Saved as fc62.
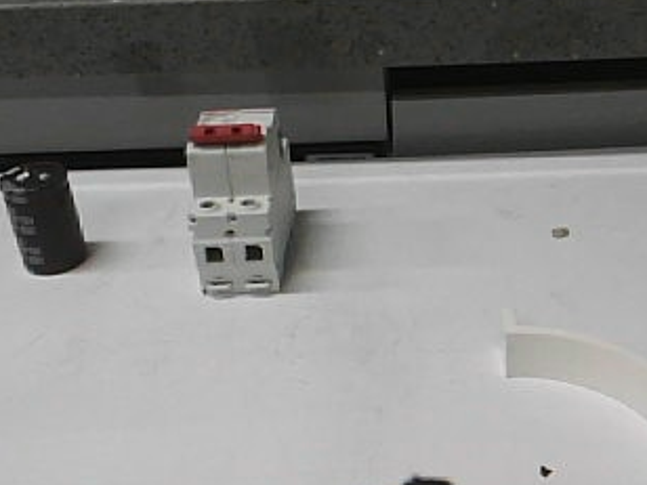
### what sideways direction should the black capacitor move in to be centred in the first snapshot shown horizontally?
Right

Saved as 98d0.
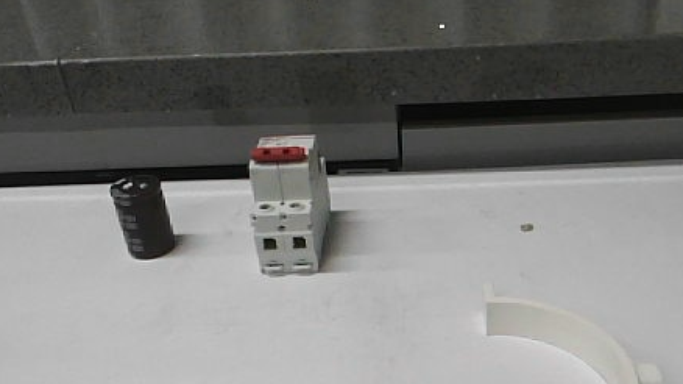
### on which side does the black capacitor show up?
Left

